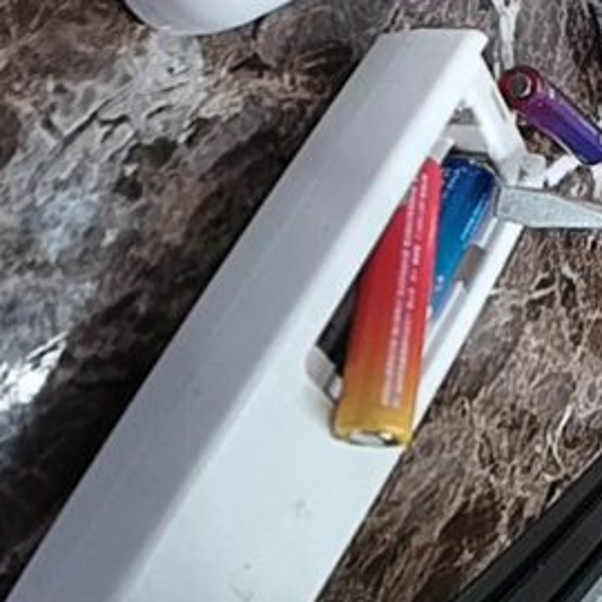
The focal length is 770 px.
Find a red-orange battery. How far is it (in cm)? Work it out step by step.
Position in the image: (389, 326)
Opposite edges: (370, 445), (406, 197)
Size in pixels = sqrt((406 - 370)**2 + (445 - 197)**2) = 251 px
True size ~ 3.4 cm
Distance = focal length * true size / size in pixels = 770 * 3.4 / 251 = 10.4 cm
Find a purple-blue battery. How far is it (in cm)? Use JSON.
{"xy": [533, 96], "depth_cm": 14.2}
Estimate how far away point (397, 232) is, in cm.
10.1
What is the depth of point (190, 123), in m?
0.102
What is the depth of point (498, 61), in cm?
14.7
